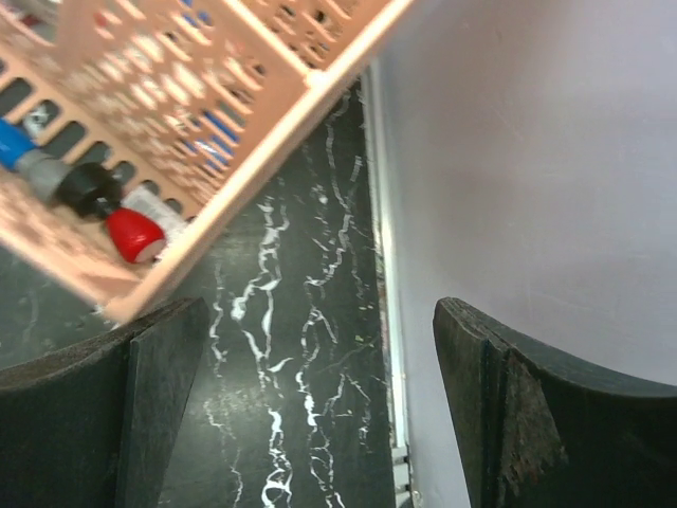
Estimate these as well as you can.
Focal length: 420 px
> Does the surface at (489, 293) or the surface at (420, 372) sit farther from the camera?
It's the surface at (420, 372).
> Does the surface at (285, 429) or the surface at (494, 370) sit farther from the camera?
It's the surface at (285, 429).
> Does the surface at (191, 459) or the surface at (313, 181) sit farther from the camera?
It's the surface at (313, 181).
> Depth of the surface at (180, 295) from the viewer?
About 354mm from the camera.
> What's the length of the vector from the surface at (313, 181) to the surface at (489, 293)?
Around 191mm, point to point.
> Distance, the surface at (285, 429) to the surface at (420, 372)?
My estimate is 143mm.
